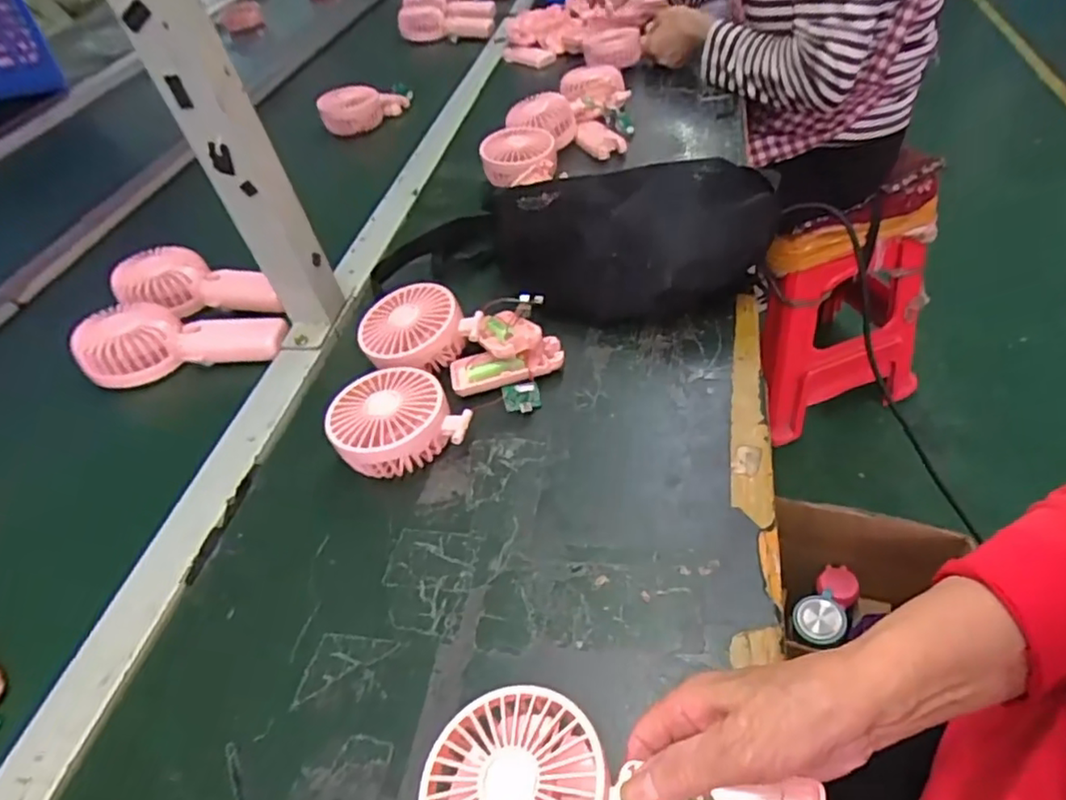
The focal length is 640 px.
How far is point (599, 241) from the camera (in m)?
0.533
